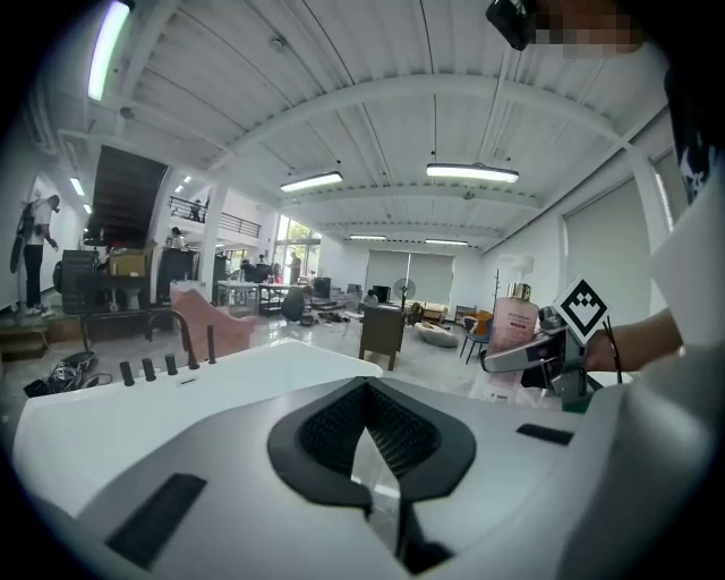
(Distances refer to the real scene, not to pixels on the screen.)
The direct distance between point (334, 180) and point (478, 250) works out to 4.8 m.
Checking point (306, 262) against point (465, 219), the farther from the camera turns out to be point (306, 262).
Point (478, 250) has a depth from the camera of 4.7 m.
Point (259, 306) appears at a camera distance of 3.9 m.
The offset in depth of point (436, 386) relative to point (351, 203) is -2.1 m.
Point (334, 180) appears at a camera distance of 2.4 m.
